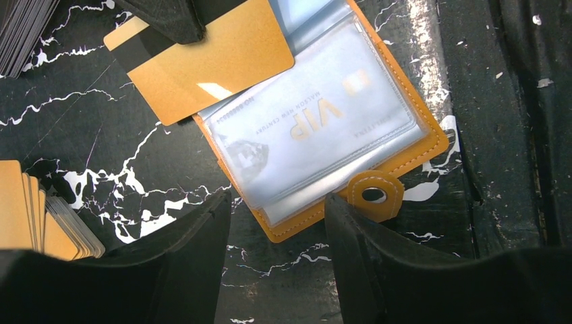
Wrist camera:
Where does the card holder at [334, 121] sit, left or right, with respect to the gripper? right
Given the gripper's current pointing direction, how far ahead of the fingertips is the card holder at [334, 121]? about 2.0 cm
